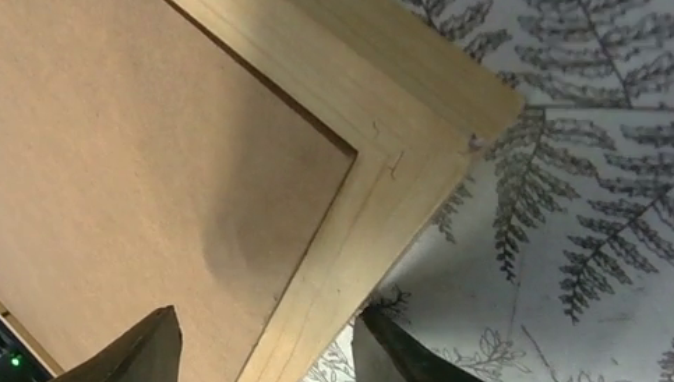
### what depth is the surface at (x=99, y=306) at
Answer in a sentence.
The camera is 27.4 cm from the surface at (x=99, y=306).

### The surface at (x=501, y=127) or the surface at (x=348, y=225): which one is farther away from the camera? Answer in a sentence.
The surface at (x=348, y=225) lies farther out.

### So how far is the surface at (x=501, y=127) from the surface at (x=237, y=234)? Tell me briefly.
Straight line: 8.3 cm.

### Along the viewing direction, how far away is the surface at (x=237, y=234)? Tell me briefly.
Around 15.7 cm.

